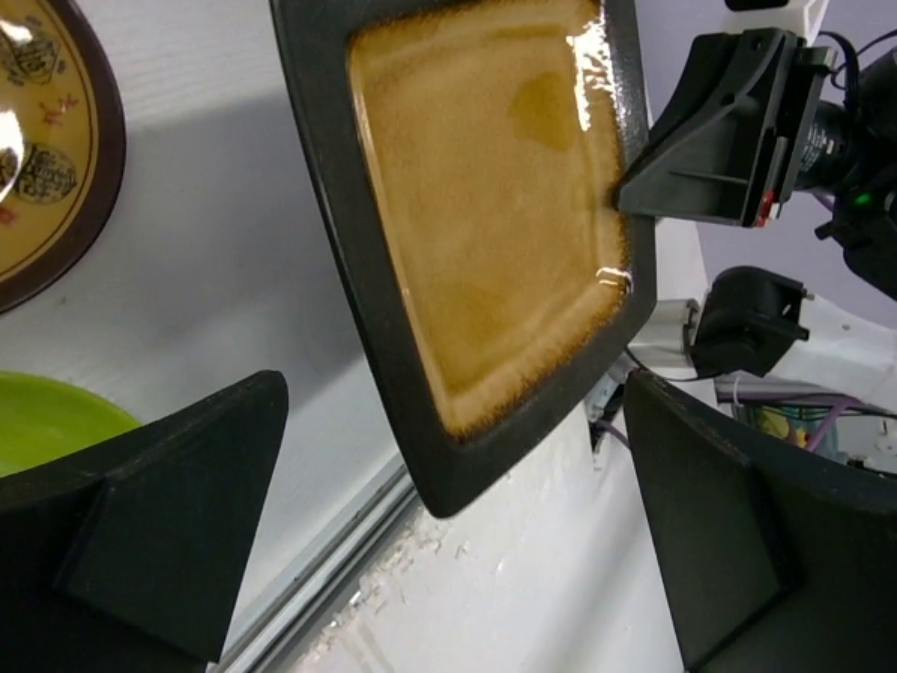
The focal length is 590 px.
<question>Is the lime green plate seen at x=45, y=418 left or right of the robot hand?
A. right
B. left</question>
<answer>B</answer>
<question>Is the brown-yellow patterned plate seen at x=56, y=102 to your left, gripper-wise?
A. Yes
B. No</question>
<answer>A</answer>
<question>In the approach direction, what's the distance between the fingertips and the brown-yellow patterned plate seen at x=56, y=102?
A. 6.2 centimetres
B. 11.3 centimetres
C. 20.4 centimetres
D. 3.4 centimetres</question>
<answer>B</answer>
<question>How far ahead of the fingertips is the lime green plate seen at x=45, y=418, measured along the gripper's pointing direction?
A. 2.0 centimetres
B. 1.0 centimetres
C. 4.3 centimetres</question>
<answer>A</answer>
